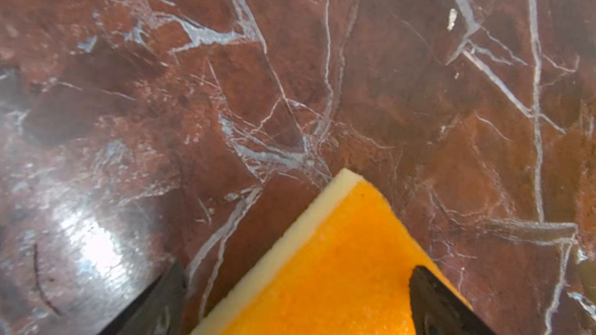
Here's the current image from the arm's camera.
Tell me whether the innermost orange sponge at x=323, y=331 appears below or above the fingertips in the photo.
The innermost orange sponge at x=323, y=331 appears below the fingertips in the photo.
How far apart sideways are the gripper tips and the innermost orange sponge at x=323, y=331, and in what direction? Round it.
Roughly 1 centimetre right.
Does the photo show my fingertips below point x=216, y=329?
No.
